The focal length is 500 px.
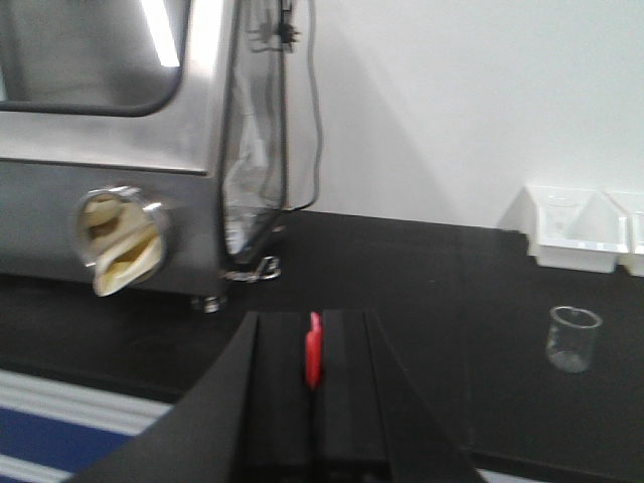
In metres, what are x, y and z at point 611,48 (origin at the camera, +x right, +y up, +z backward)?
(0.605, 0.344, -1.007)

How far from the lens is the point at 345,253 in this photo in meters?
1.02

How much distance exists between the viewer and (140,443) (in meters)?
0.07

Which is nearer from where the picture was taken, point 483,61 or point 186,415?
point 186,415

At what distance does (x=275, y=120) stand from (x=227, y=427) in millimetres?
993

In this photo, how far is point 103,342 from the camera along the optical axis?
697mm

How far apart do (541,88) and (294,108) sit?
0.55 meters

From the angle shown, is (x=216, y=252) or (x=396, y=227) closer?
(x=216, y=252)

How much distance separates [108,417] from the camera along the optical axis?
0.67m

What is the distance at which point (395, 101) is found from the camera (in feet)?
3.73

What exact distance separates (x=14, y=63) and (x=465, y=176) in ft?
3.51

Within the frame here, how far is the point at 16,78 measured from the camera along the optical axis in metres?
1.16

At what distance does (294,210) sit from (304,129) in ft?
0.67

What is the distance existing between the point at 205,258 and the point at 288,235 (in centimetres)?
37.6

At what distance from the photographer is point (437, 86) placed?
110.9cm

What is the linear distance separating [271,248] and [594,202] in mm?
695

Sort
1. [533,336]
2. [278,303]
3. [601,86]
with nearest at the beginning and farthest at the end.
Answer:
[533,336] → [278,303] → [601,86]

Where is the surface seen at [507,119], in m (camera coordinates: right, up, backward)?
(0.431, 0.220, -1.095)

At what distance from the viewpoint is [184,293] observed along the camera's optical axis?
76.9 centimetres

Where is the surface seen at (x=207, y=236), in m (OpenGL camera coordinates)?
(-0.152, -0.026, -0.732)

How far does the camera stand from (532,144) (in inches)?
43.24

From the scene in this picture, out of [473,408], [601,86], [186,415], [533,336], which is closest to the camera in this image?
[186,415]

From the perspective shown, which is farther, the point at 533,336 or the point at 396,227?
the point at 396,227
